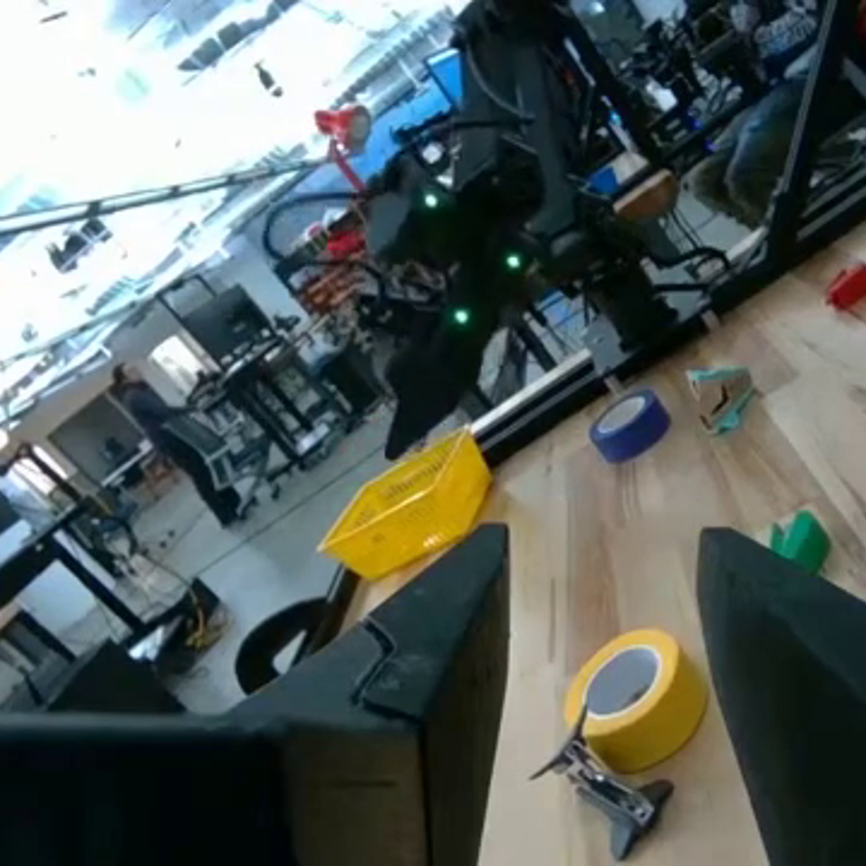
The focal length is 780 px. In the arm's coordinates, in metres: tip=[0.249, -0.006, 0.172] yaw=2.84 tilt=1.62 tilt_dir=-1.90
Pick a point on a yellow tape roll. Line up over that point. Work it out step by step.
Yellow tape roll: pixel (638, 684)
Spot straight below the gripper: below the image
Error right in the image ~ -0.065 m
Error up in the image ~ 0.204 m
Image right, in the arm's axes = (cos(yaw), sin(yaw)) = (cos(2.84), sin(2.84)) = (-0.955, 0.297)
Image up, in the arm's axes = (-sin(yaw), cos(yaw)) = (-0.297, -0.955)
Move = error right * image right + error up * image up = -0.065 * (-0.955, 0.297) + 0.204 * (-0.297, -0.955) = (0.001, -0.214) m
Target = tip + move = (0.249, -0.006) + (0.001, -0.214) = (0.250, -0.220) m
Length of the move = sqrt(0.001**2 + (-0.214)**2) = 0.214 m
Lined up to begin with (within 0.02 m)? 0.214 >= 0.02, so no
